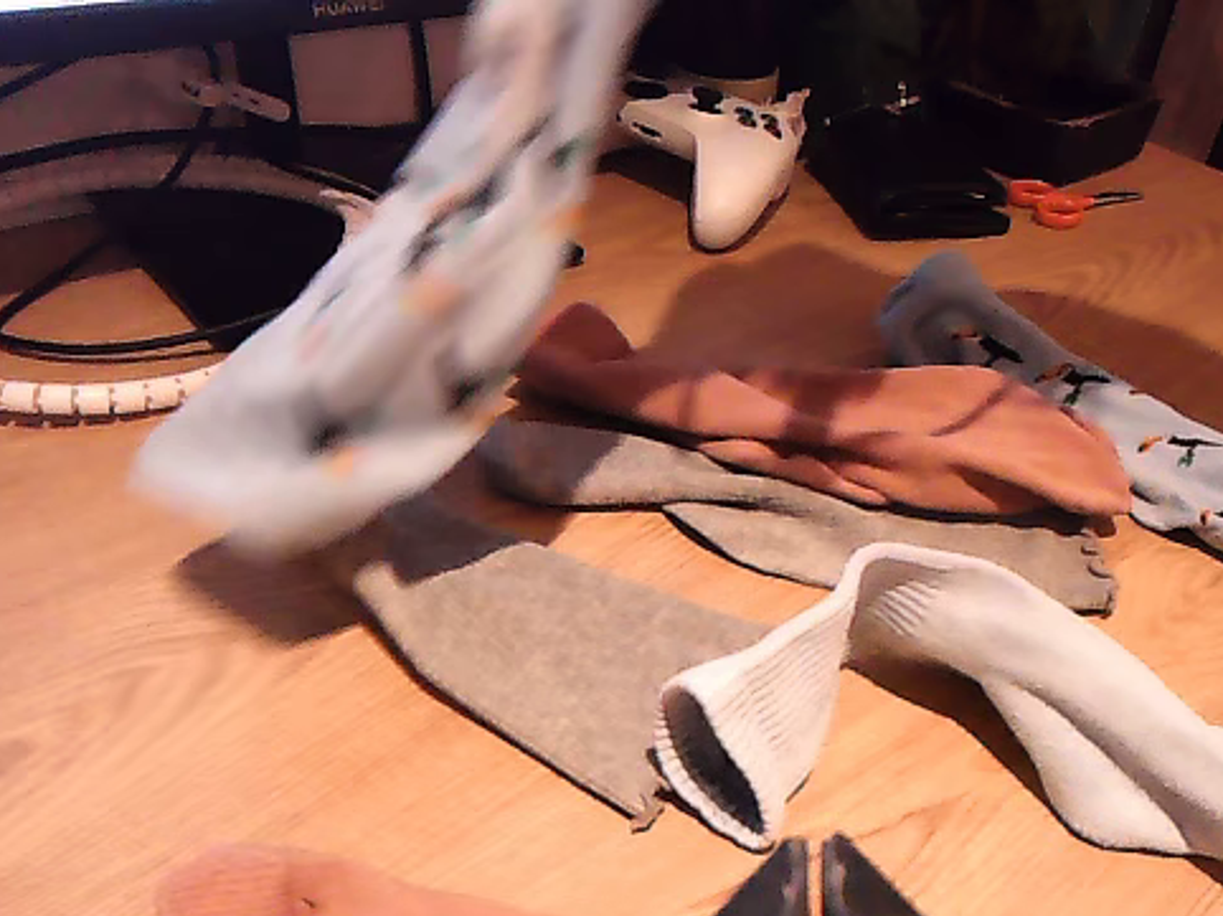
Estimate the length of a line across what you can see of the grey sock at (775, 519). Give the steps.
Real size ≈ 23.5 cm
Opposite edges: (484, 466), (1113, 581)
Size in the image = √((1113 − 484)² + (581 − 466)²) = 639 px
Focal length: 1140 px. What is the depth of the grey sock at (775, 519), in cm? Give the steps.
Depth = focal length × real size / size in the image = 1140 × 23.5 / 639 = 41.9 cm
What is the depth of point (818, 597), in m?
0.409
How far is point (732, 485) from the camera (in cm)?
42.9
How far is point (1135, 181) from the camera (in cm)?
74.0
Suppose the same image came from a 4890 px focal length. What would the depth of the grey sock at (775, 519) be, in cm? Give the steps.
Depth = focal length × real size / size in the image = 4890 × 23.5 / 639 = 179.8 cm
